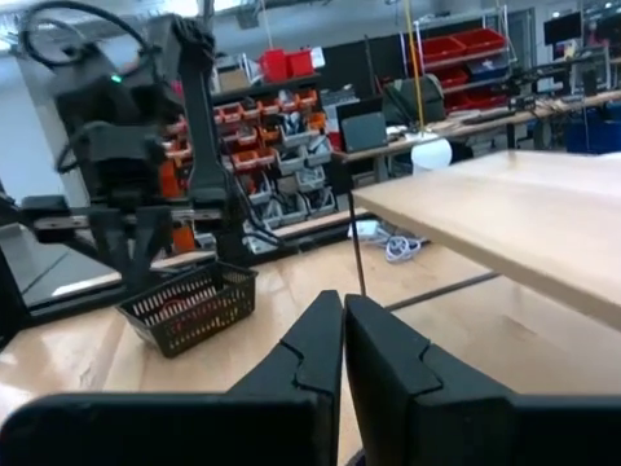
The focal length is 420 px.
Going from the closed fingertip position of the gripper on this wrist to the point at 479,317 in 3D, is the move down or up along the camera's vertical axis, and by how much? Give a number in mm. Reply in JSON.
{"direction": "down", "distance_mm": 68}

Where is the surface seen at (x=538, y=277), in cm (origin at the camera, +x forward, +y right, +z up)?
(20.1, 10.8, -2.1)

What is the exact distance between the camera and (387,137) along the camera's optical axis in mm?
2333

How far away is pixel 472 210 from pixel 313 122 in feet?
6.446

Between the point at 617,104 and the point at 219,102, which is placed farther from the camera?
the point at 617,104

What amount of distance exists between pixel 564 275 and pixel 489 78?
13.498 ft

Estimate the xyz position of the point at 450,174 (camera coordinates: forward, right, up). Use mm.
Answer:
(415, 137, 58)

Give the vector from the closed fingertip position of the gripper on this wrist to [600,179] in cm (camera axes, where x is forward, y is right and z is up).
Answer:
(19.8, 20.3, 5.8)

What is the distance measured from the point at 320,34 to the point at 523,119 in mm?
2444

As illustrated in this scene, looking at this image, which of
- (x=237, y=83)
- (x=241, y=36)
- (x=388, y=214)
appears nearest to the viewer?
(x=388, y=214)

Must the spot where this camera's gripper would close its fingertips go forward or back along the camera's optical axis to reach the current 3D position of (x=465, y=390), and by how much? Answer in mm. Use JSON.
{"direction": "back", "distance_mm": 52}

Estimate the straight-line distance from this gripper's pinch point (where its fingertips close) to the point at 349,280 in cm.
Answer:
47.8

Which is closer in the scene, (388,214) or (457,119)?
(388,214)

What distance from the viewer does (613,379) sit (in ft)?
1.044

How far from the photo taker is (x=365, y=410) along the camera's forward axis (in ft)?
0.263

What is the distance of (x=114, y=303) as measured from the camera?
66.8cm

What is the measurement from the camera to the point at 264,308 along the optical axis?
21.75 inches

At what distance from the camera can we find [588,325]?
38.5 cm

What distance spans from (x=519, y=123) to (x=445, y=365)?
2.539 metres

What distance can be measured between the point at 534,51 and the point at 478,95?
110.6 cm

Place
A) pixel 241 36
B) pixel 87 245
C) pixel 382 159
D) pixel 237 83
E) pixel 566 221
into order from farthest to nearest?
pixel 241 36
pixel 382 159
pixel 237 83
pixel 87 245
pixel 566 221

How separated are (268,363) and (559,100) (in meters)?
2.922

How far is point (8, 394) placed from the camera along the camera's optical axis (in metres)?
0.469

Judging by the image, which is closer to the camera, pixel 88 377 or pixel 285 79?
pixel 88 377

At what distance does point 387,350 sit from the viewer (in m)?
0.070

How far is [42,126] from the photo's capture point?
392.3 centimetres

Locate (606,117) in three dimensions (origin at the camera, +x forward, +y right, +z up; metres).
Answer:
(2.522, 1.756, 0.688)
